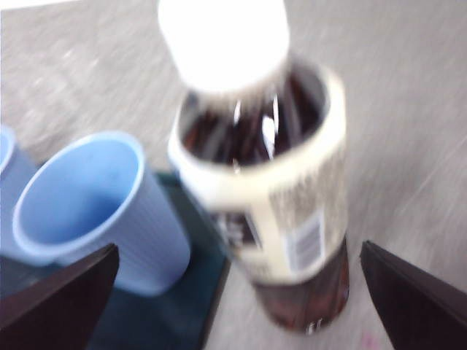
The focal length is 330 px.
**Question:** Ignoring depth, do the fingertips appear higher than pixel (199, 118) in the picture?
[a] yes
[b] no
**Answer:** b

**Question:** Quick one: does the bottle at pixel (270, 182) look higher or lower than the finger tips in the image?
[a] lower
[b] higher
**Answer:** b

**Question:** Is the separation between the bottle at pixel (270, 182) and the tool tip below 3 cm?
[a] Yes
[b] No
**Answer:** b

